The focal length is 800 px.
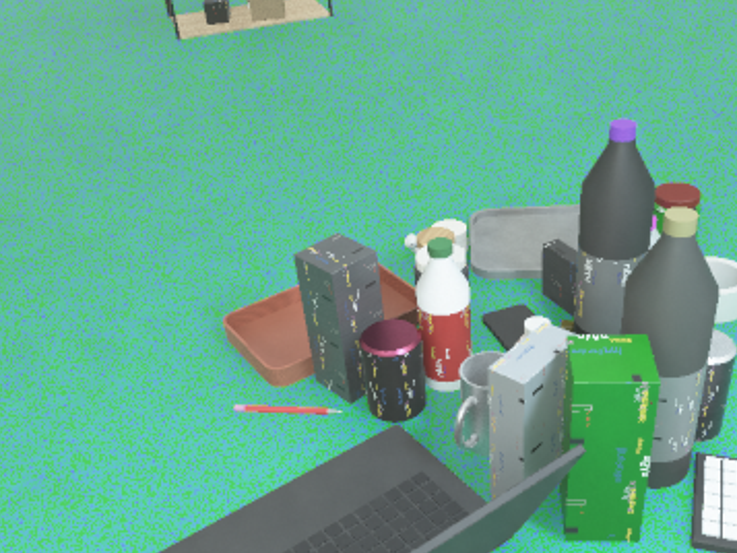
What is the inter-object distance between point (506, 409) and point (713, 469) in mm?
260

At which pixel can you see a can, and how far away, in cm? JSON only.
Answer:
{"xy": [393, 370], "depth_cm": 93.7}

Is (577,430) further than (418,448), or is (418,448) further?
(418,448)

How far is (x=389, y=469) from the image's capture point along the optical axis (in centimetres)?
90.1

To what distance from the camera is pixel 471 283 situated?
1241 millimetres

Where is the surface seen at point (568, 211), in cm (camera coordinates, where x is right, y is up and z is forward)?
(35.1, 11.3, 139.8)

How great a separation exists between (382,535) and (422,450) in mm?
130

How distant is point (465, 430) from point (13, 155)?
141.1 centimetres

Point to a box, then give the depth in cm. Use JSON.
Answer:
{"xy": [527, 407], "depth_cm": 75.6}

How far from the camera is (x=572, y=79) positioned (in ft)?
6.564

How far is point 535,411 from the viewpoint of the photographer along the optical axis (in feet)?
2.532

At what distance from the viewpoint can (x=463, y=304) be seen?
0.968 meters

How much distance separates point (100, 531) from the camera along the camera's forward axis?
0.886 m

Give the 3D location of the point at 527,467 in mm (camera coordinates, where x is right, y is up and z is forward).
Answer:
(161, -194, 798)

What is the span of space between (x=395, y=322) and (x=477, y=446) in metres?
0.179

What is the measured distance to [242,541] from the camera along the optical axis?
2.738 feet

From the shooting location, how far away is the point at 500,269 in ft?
4.067

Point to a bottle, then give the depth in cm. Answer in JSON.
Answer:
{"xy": [676, 337], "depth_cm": 74.2}
